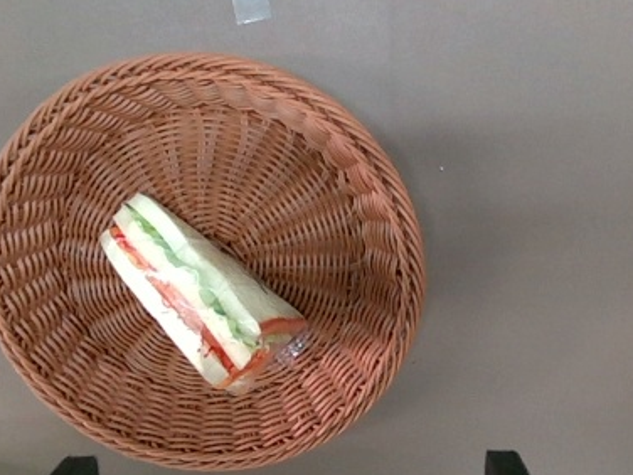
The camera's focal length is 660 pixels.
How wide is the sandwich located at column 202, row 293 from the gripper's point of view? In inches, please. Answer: approximately 2.5 in
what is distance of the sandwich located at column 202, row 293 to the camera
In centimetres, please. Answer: approximately 38.9 cm
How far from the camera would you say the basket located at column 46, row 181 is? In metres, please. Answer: approximately 0.436 m
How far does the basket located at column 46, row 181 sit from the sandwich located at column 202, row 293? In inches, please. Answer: approximately 5.6 in
